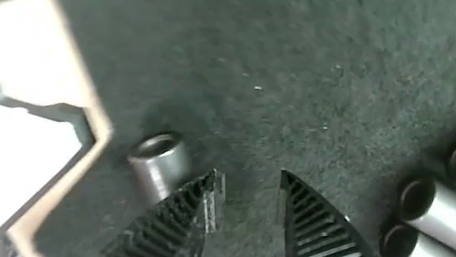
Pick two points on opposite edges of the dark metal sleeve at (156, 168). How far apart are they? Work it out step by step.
Physical size: about 2.1 cm
Edges: (138, 177), (188, 154)
Apparent size = sqrt((188 - 138)^2 + (177 - 154)^2) = 55 px
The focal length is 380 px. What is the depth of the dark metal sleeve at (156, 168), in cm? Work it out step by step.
Depth = focal length * physical size / apparent size = 380 * 2.1 / 55 = 14.5 cm
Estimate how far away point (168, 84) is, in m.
0.133
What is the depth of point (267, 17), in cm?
12.4
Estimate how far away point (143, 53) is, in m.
0.129
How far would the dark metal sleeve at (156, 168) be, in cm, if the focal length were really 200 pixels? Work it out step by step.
Depth = focal length * physical size / apparent size = 200 * 2.1 / 55 = 7.6 cm
